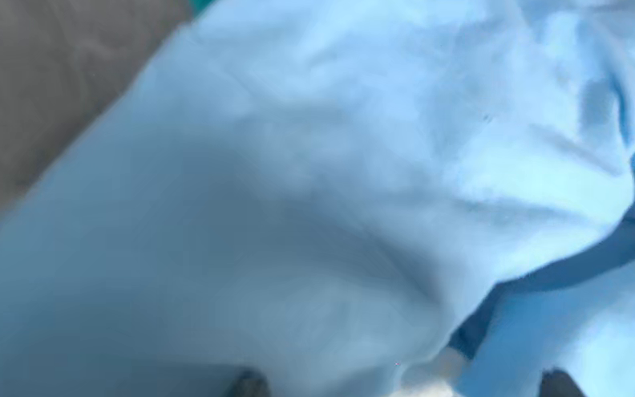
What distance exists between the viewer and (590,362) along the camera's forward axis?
0.401 feet

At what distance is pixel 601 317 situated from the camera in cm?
12.4

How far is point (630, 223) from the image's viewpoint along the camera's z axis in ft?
0.50

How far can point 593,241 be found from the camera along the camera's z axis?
0.14 m

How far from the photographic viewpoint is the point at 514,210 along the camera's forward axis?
135mm

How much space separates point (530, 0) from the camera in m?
0.16

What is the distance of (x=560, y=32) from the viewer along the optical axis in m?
0.15

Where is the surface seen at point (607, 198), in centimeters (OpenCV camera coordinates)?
(8.0, 0.1, 13.9)

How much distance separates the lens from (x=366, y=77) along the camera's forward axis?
0.435 feet

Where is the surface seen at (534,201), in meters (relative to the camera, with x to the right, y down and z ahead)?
(0.057, 0.001, 0.136)

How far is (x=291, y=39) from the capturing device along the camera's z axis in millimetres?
122
